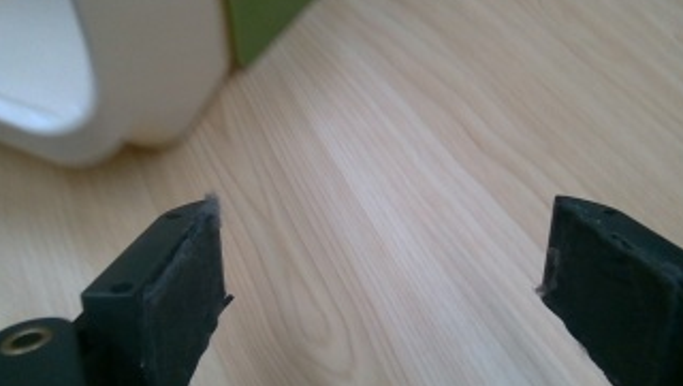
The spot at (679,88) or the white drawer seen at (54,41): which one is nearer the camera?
the white drawer seen at (54,41)
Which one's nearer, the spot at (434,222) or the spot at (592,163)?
the spot at (434,222)
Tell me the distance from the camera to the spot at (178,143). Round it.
20 centimeters
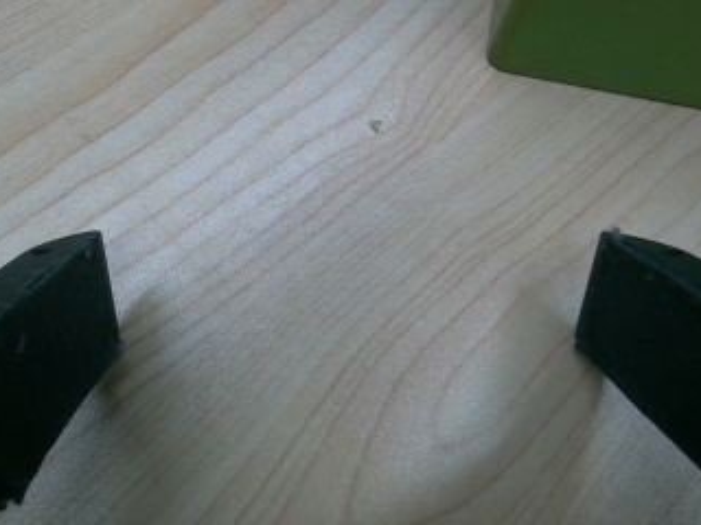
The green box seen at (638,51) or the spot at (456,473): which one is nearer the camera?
the spot at (456,473)
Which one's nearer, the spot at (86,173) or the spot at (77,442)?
the spot at (77,442)
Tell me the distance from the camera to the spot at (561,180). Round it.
11 centimeters
